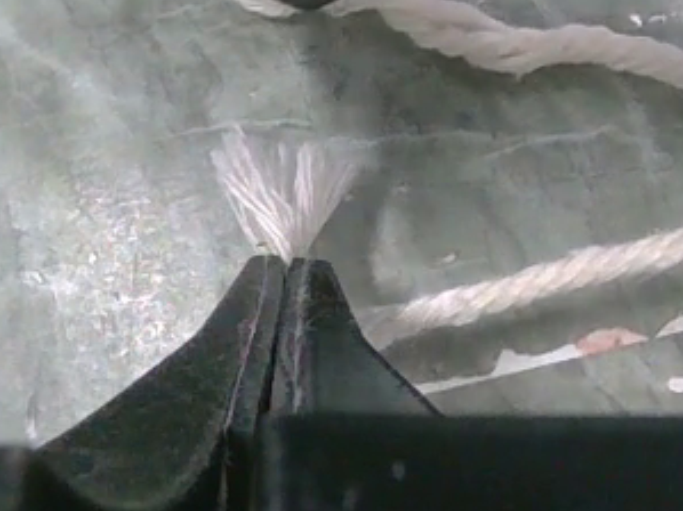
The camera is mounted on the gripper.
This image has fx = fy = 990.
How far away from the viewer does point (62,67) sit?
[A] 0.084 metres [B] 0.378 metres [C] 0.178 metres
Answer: [C]
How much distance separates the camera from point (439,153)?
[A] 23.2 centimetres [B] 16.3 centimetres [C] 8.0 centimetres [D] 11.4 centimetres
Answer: [B]
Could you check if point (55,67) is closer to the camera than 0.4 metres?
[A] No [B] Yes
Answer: [B]
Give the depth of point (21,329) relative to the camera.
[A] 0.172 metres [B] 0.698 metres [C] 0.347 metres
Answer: [A]
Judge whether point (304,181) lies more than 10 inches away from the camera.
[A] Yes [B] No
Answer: [B]
